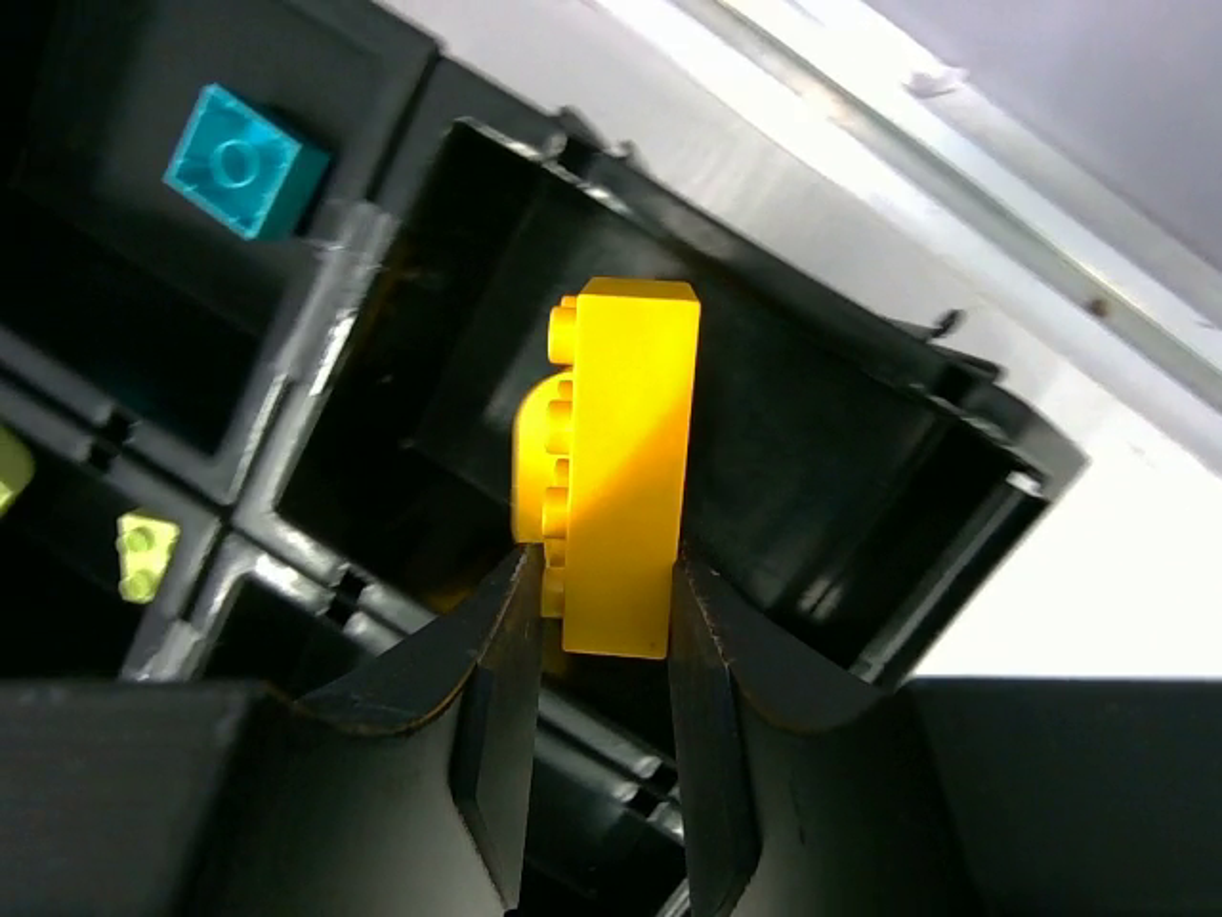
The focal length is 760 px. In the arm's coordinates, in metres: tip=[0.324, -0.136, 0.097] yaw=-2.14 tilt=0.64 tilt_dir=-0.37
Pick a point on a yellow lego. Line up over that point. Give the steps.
Yellow lego: at (615, 461)
Going straight down, the gripper lands at: (604, 560)
Offset right in the picture ≈ 0.005 m
Offset up in the picture ≈ 0.023 m
Picture right, in the arm's axes = (cos(yaw), sin(yaw)) = (cos(-2.14), sin(-2.14)) = (-0.539, -0.842)
Picture up, in the arm's axes = (-sin(yaw), cos(yaw)) = (0.842, -0.539)
Move = offset right × picture right + offset up × picture up = 0.005 × (-0.539, -0.842) + 0.023 × (0.842, -0.539) = (0.017, -0.017) m
Goal = tip + move = (0.324, -0.136) + (0.017, -0.017) = (0.341, -0.153) m
Length of the move = √(0.017² + (-0.017)²) = 0.024 m
Lined up to begin with (within 0.02 m)? 0.024 ≥ 0.02, so no
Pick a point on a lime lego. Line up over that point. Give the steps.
Lime lego: at (140, 554)
Going straight down, the gripper lands at: (604, 560)
Offset right in the picture ≈ -0.174 m
Offset up in the picture ≈ -0.036 m
Picture right, in the arm's axes = (cos(yaw), sin(yaw)) = (cos(-2.14), sin(-2.14)) = (-0.539, -0.842)
Picture up, in the arm's axes = (-sin(yaw), cos(yaw)) = (0.842, -0.539)
Move = offset right × picture right + offset up × picture up = -0.174 × (-0.539, -0.842) + (-0.036) × (0.842, -0.539) = (0.063, 0.166) m
Goal = tip + move = (0.324, -0.136) + (0.063, 0.166) = (0.387, 0.030) m
Length of the move = √(0.063² + 0.166²) = 0.178 m
Lined up to begin with (within 0.02 m)? 0.178 ≥ 0.02, so no
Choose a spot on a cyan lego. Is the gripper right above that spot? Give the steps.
Cyan lego: at (235, 161)
Going straight down, the gripper lands at: (604, 560)
Offset right in the picture ≈ -0.119 m
Offset up in the picture ≈ 0.090 m
Picture right, in the arm's axes = (cos(yaw), sin(yaw)) = (cos(-2.14), sin(-2.14)) = (-0.539, -0.842)
Picture up, in the arm's axes = (-sin(yaw), cos(yaw)) = (0.842, -0.539)
Move = offset right × picture right + offset up × picture up = -0.119 × (-0.539, -0.842) + 0.090 × (0.842, -0.539) = (0.140, 0.052) m
Goal = tip + move = (0.324, -0.136) + (0.140, 0.052) = (0.464, -0.084) m
Length of the move = √(0.140² + 0.052²) = 0.149 m
Lined up (within 0.02 m)? 0.149 ≥ 0.02, so no
